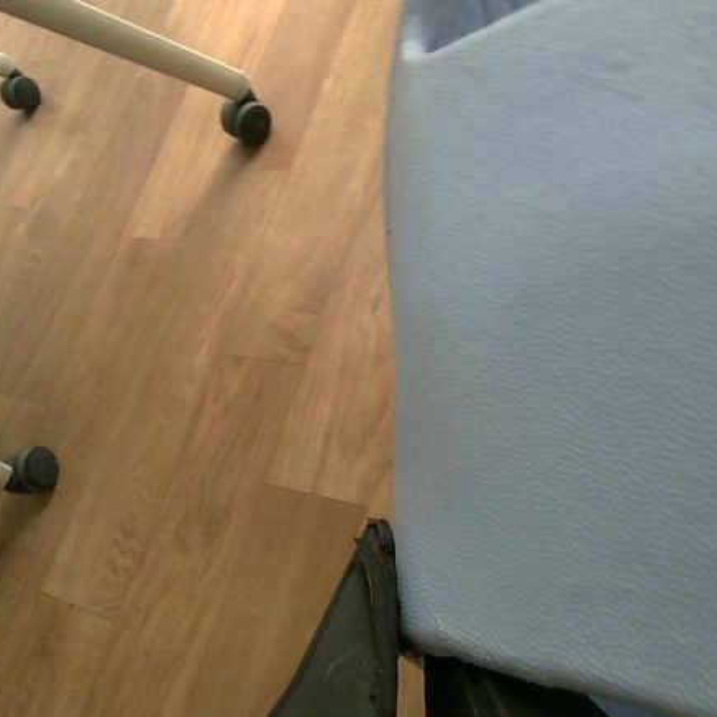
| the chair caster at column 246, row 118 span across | 5.8 cm. |
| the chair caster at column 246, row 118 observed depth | 72.5 cm. |
